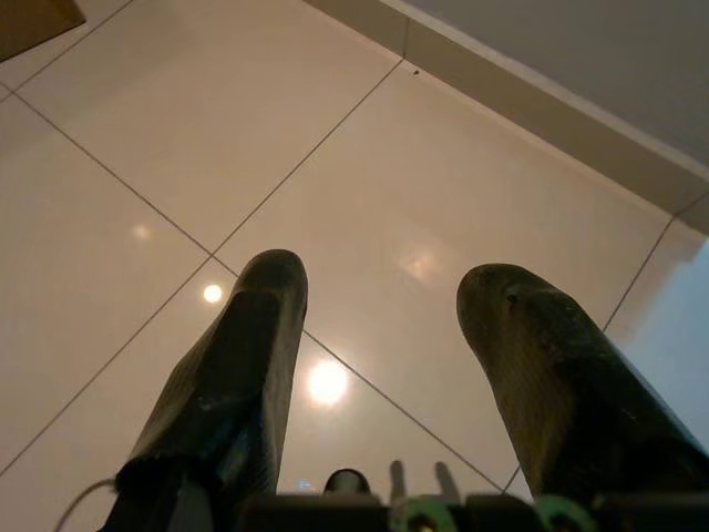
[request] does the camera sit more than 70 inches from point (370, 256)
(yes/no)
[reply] no
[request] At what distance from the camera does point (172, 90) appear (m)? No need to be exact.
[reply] 0.85 metres
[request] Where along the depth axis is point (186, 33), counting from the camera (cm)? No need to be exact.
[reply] 88 centimetres
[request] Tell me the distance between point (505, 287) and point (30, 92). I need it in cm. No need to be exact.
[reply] 106 centimetres
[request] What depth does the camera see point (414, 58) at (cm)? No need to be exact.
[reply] 83 centimetres
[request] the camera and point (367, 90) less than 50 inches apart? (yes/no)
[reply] yes
